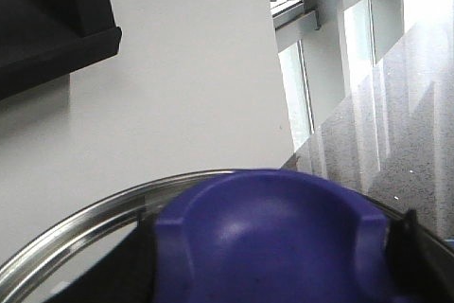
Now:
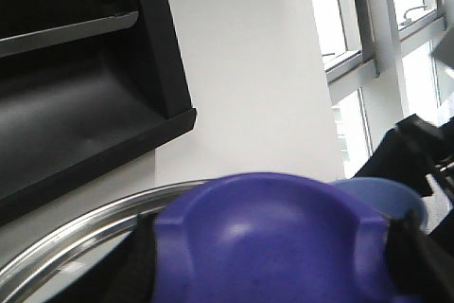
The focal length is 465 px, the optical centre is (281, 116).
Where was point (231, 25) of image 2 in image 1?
out of view
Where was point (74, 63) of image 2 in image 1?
out of view
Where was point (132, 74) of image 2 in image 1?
out of view
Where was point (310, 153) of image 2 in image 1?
[254, 98]
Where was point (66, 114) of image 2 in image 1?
out of view
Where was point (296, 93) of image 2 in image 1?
[239, 29]
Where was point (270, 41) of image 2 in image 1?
out of view
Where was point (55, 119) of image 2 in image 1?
out of view
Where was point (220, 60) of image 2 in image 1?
out of view
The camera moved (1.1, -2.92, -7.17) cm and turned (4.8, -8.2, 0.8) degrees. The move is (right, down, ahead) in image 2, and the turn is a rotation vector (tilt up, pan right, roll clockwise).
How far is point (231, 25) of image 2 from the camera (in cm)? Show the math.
In image 1: out of view, so can't triangulate
Depth ≈ 60.3 cm
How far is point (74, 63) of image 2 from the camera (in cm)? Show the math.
In image 1: out of view, so can't triangulate
Depth ≈ 42.9 cm
